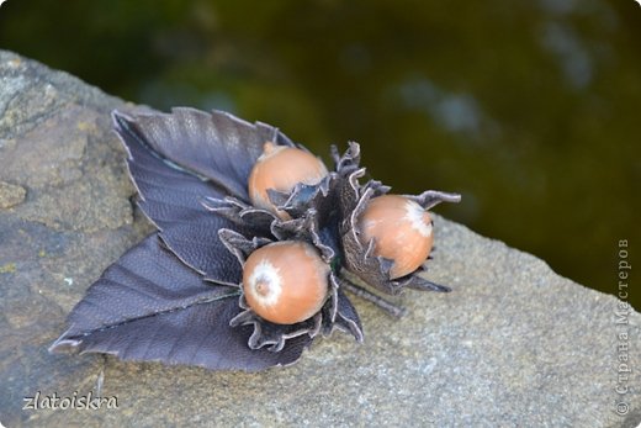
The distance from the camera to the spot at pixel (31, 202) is 34.5 cm.
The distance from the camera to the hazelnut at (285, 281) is 30.4 cm.
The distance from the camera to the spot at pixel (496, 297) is 34.7 cm.
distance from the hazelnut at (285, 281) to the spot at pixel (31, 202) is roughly 7.3 cm
